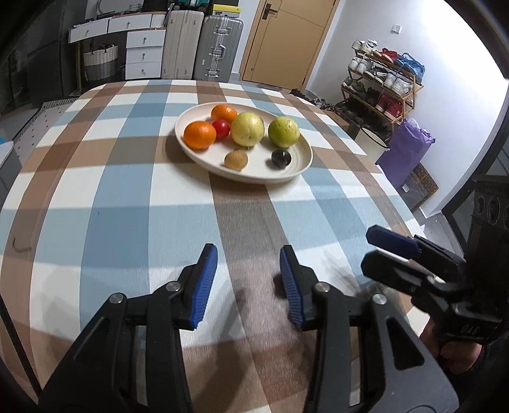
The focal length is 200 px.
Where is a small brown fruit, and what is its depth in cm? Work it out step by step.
Pixel: (236, 159)
Edges: (225, 156), (247, 162)
Size in pixels = sqrt((247 - 225)**2 + (162 - 156)**2) = 23 px
True size ~ 2.6 cm
Distance from the camera = focal length * true size / size in pixels = 200 * 2.6 / 23 = 22.6 cm
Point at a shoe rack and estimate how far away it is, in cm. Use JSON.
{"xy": [381, 83], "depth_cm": 104.1}
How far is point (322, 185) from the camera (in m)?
0.271
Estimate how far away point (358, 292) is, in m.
0.167
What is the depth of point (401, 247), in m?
0.138
